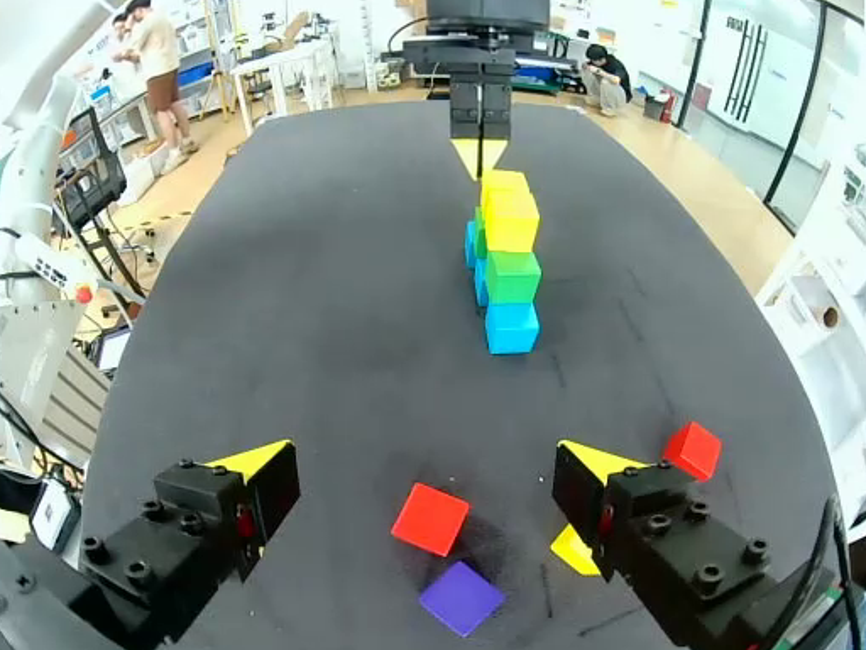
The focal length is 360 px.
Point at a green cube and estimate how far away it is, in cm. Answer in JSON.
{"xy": [513, 273], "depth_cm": 22.3}
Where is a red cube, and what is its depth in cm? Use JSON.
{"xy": [430, 520], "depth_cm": 15.6}
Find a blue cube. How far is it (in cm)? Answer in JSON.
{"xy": [513, 325], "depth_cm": 23.5}
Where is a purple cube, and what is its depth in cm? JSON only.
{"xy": [459, 596], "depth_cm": 13.0}
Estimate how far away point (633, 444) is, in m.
0.209
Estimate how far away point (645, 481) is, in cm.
6.6
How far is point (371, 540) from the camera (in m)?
0.173
